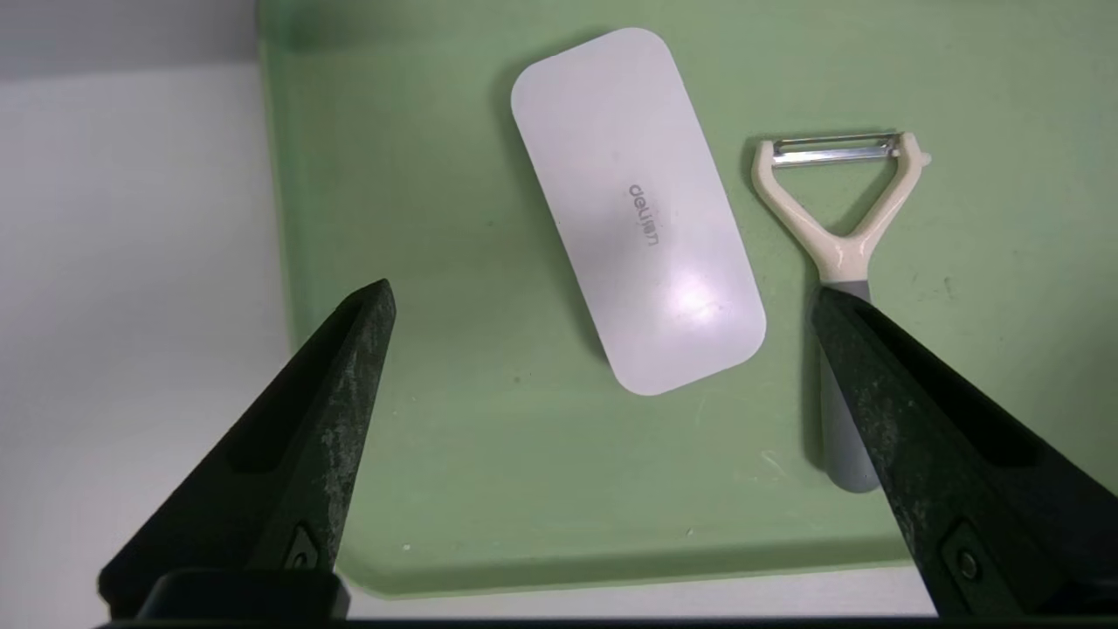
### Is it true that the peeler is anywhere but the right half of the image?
no

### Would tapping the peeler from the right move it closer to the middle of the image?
yes

